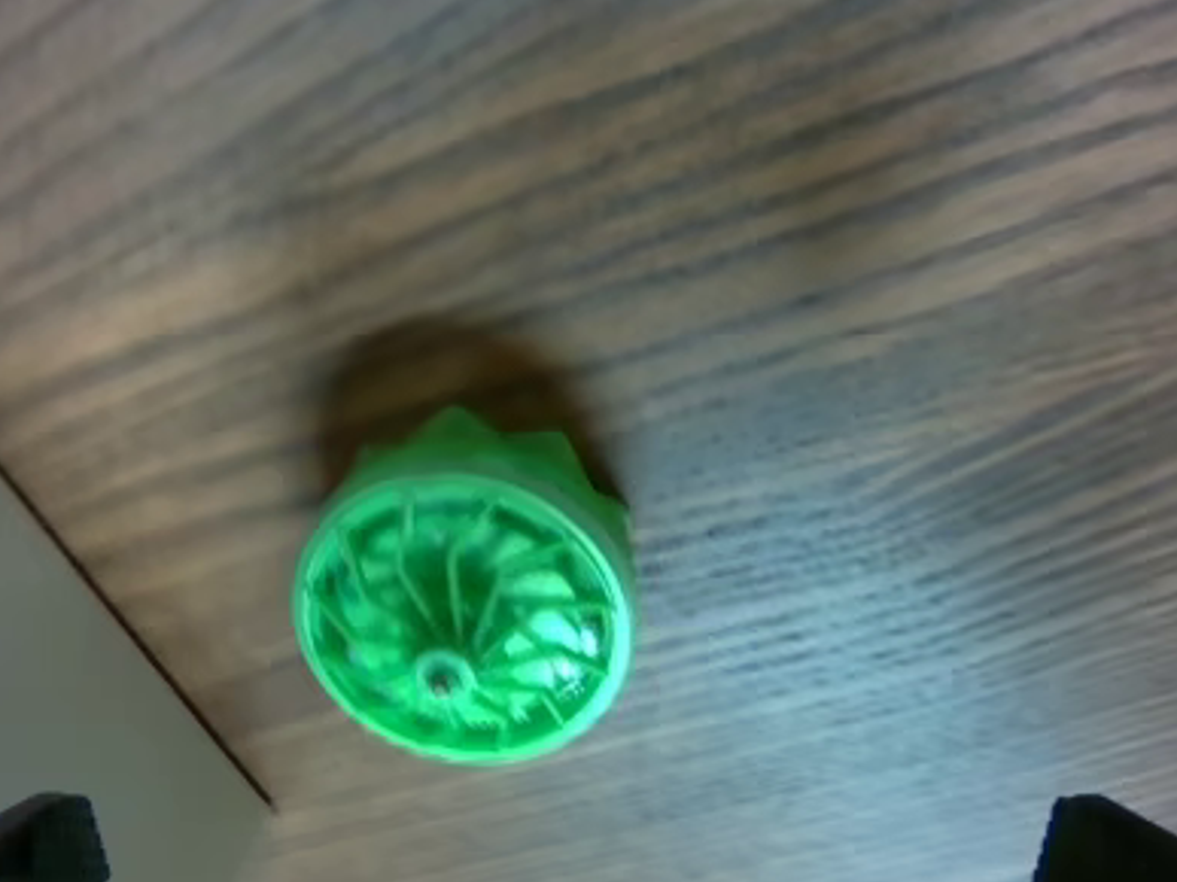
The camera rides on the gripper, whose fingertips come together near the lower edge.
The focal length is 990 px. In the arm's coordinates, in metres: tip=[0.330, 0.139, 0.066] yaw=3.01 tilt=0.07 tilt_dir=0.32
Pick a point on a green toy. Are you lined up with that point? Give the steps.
Green toy: at (463, 585)
Going straight down, the gripper lands at: (575, 582)
Gap right in the picture ≈ -0.015 m
Gap up in the picture ≈ -0.002 m
Picture right, in the arm's axes = (cos(yaw), sin(yaw)) = (cos(3.01), sin(3.01)) = (-0.991, 0.131)
Picture up, in the arm's axes = (-sin(yaw), cos(yaw)) = (-0.131, -0.991)
Move = gap right · picture right + gap up · picture up = -0.015 · (-0.991, 0.131) + (-0.002) · (-0.131, -0.991) = (0.015, 0.000) m
New position = tip + move = (0.330, 0.139) + (0.015, 0.000) = (0.345, 0.139) m
Length of the move = √(0.015² + 0.000²) = 0.015 m
Lined up (within 0.02 m)? 0.015 < 0.02, so yes
